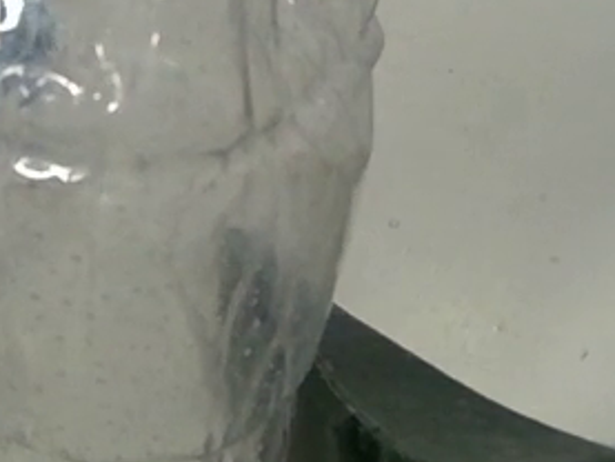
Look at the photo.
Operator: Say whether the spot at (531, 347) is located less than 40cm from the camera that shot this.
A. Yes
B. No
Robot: B. No
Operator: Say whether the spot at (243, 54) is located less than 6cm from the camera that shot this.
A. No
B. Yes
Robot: A. No
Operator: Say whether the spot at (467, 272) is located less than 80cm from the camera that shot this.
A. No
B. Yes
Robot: B. Yes
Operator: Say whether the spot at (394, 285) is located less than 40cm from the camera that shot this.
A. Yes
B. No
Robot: B. No
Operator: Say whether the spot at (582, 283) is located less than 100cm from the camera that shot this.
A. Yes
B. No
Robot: A. Yes
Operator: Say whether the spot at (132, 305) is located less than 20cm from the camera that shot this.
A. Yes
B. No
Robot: A. Yes
